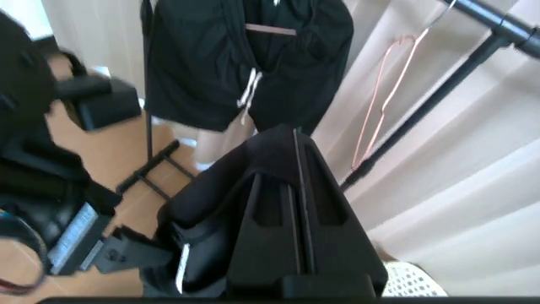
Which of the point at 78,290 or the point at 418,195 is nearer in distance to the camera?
the point at 418,195

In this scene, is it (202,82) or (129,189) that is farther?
(129,189)

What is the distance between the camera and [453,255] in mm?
992

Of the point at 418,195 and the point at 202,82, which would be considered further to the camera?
the point at 418,195

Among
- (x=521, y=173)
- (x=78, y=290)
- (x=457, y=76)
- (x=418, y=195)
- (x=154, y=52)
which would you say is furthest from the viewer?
(x=78, y=290)

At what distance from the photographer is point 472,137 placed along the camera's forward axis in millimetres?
716

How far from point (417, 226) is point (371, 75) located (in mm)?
607

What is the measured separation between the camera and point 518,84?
61.3 cm

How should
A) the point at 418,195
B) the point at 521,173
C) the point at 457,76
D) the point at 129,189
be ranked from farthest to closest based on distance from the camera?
1. the point at 129,189
2. the point at 418,195
3. the point at 521,173
4. the point at 457,76

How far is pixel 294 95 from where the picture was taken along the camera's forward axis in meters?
0.794

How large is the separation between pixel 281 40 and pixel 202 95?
0.792 ft

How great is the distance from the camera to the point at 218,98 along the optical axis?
0.718 m

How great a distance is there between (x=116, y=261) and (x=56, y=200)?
6.4 centimetres

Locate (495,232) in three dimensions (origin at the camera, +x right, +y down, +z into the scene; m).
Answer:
(0.680, 0.243, 0.822)

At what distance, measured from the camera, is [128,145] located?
57.84 inches

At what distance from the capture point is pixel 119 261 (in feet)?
0.703

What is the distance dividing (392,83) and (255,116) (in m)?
0.393

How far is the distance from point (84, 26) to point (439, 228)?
6.314 ft

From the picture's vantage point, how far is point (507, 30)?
387 mm

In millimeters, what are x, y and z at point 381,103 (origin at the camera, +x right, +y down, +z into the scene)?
(332, -143, 814)

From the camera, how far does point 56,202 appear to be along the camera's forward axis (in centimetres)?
20.3

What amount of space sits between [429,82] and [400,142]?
0.243 meters

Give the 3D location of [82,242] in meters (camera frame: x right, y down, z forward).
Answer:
(-0.136, 0.066, 0.199)
